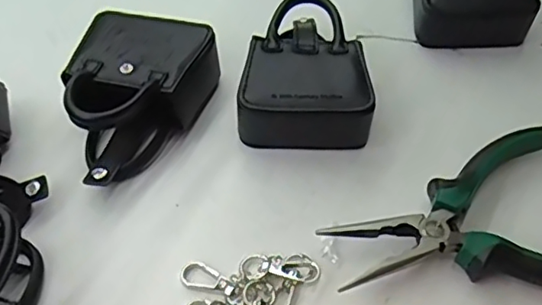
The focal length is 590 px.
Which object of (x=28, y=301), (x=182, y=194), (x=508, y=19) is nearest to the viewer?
(x=28, y=301)

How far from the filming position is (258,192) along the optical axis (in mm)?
330

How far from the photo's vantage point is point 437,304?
28.7 cm

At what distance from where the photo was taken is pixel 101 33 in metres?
0.355

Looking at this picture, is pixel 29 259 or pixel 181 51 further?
pixel 181 51

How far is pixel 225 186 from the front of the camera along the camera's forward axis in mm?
332

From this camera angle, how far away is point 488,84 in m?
0.400

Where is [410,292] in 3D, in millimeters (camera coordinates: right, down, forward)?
(69, 70, 292)

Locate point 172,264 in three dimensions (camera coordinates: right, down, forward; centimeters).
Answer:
(-4.9, 5.7, 30.1)

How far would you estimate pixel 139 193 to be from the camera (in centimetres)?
33.1

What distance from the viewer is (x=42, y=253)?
0.994 feet

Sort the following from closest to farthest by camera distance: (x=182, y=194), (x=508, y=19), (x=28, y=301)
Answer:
(x=28, y=301) → (x=182, y=194) → (x=508, y=19)

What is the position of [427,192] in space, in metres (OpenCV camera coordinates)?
(0.085, 0.022, 0.320)

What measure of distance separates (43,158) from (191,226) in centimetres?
9.9

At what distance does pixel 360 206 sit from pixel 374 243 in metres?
0.026

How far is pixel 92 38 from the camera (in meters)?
0.353

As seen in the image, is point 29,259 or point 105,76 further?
point 105,76

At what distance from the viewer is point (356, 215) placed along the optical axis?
31.8 centimetres

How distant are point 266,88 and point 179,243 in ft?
0.317

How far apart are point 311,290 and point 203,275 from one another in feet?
0.177

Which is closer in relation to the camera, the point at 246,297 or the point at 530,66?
the point at 246,297

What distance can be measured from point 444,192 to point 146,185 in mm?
162

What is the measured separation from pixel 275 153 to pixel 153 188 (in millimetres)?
72
